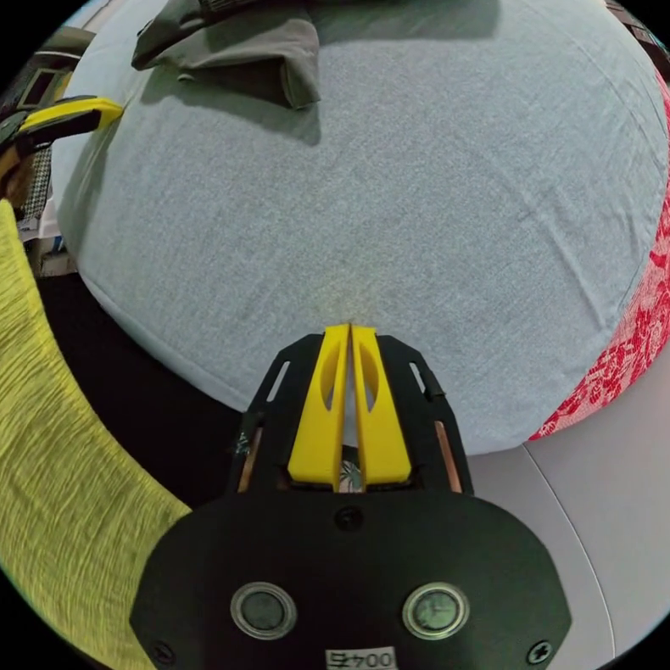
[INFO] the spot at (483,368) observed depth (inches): 12.6
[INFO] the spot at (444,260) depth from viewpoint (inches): 10.5
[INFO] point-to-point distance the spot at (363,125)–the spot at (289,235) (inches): 6.3
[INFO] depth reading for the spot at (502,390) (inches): 13.1
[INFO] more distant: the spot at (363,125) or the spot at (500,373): spot at (500,373)
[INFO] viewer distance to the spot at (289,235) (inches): 10.8
